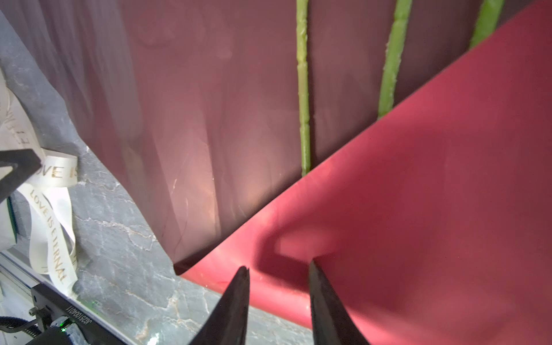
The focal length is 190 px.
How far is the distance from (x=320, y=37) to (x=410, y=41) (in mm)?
37

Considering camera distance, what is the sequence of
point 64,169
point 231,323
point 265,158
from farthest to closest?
point 64,169 > point 265,158 > point 231,323

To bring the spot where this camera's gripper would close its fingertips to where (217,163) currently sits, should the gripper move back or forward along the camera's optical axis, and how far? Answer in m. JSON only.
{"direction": "forward", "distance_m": 0.032}

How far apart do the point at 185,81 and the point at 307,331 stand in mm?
171

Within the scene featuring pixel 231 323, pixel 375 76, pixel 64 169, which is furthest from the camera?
pixel 64 169

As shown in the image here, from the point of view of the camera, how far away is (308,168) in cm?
10.3

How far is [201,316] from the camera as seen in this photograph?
164 mm

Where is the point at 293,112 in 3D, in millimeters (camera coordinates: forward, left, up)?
(102, -8, 26)

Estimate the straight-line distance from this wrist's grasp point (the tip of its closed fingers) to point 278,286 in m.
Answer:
0.022

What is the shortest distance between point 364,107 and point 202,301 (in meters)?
0.181

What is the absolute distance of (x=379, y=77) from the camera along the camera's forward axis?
0.281 feet

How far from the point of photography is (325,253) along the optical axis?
98mm

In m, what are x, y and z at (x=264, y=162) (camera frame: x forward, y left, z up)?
(0.114, 0.008, 0.002)

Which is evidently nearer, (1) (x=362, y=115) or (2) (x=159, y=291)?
(1) (x=362, y=115)

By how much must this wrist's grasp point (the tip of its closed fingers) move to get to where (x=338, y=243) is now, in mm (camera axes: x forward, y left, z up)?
(0, -30, 15)

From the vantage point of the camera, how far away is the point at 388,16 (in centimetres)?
8.0

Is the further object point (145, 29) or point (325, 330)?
point (145, 29)

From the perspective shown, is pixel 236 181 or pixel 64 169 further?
pixel 64 169

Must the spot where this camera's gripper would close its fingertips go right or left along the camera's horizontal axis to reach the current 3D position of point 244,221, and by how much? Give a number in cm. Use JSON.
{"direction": "left", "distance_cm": 2.2}

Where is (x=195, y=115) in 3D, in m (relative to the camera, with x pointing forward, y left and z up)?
(0.124, 0.053, 0.030)

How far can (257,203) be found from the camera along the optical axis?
122 millimetres

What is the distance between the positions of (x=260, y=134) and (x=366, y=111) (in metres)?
0.055

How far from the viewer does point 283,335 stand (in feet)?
0.446

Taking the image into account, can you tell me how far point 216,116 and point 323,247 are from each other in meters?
0.093

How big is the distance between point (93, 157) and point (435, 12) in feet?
0.834

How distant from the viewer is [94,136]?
16.7cm

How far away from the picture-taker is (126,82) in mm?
141
